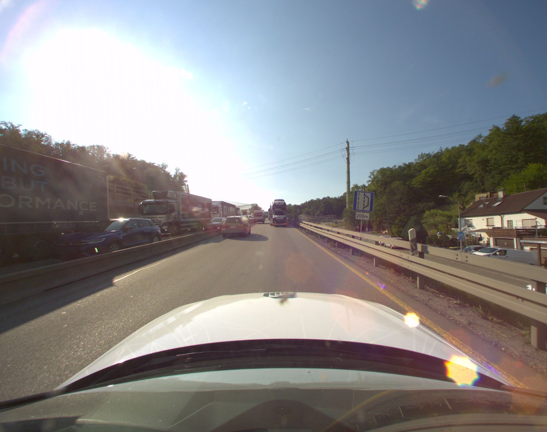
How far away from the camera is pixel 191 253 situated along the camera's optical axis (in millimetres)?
8607

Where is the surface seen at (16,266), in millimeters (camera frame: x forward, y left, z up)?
(6949, 8857, -1725)

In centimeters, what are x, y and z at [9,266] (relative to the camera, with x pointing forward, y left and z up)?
(686, 898, -173)

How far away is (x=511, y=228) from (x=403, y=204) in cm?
1857

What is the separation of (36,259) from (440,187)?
297 feet

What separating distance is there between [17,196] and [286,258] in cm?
948

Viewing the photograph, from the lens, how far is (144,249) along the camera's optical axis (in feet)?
24.8

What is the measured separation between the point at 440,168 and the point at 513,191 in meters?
41.1

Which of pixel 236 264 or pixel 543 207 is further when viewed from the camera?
pixel 543 207

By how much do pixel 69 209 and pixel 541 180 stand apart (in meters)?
57.6

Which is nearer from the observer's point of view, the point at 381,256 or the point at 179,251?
the point at 381,256

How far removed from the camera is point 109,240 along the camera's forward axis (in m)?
7.44

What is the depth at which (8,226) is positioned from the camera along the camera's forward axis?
675cm

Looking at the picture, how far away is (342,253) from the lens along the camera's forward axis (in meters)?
8.64

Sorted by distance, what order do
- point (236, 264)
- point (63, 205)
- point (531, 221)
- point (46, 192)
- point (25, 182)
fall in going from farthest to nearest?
point (531, 221)
point (63, 205)
point (46, 192)
point (25, 182)
point (236, 264)

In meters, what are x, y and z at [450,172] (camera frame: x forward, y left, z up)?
(73.77, -62.39, 15.02)

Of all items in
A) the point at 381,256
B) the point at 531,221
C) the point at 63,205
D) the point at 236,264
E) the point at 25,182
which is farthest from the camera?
the point at 531,221

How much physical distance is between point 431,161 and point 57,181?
97826 millimetres

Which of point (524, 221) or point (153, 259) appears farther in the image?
point (524, 221)

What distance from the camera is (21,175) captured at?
7.16 meters

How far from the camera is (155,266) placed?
6.25m

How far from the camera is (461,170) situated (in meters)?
71.9

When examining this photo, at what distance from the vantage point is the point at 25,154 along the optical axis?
7265mm
